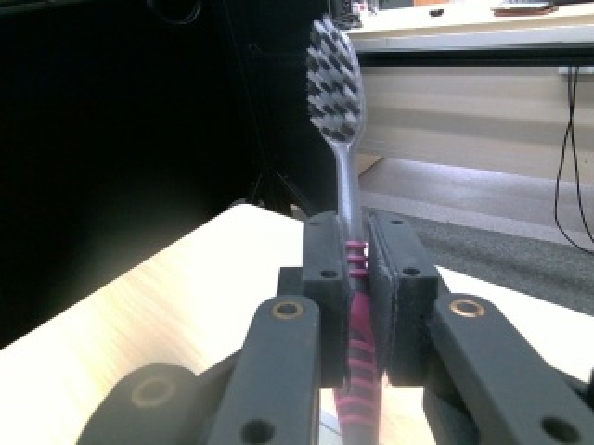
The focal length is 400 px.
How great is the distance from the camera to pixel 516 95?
1.236 m

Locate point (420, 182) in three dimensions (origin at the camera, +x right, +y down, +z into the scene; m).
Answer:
(0.612, -0.197, 1.967)

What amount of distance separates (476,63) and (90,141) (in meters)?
1.092

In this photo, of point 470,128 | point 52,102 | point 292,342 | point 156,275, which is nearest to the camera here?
point 292,342

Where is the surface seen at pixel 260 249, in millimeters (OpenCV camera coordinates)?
(-49, 37, 558)

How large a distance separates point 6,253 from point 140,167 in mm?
445

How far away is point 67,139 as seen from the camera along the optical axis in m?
1.191

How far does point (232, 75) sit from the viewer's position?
1512 millimetres

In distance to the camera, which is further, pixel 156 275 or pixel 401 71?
pixel 401 71

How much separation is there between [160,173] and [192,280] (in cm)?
98.7

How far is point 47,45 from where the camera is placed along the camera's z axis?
3.634 ft

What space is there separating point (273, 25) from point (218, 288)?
111.0cm

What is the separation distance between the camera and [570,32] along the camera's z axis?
0.973 meters

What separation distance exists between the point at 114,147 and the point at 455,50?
40.38 inches

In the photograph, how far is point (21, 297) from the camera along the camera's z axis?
1.195 metres

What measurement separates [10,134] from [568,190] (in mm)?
1727

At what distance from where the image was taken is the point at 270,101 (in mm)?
1497

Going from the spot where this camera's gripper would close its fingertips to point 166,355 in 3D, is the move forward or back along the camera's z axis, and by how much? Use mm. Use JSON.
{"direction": "forward", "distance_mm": 317}

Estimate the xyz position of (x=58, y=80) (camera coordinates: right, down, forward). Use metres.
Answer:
(-0.659, -0.394, 1.143)

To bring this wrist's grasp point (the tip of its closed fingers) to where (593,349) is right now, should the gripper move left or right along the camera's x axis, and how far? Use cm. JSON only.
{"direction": "right", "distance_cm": 23.6}

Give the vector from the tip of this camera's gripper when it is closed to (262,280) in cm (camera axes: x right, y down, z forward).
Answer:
(-5.6, 6.6, 38.8)

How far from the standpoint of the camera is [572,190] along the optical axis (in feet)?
4.356

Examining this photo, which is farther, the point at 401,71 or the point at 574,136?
the point at 401,71

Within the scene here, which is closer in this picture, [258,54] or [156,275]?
[156,275]

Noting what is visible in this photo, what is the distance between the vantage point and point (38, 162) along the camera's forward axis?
1151 mm

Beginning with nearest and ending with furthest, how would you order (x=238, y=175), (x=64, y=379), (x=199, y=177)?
(x=64, y=379)
(x=199, y=177)
(x=238, y=175)

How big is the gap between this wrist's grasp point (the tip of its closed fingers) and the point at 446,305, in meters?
0.044
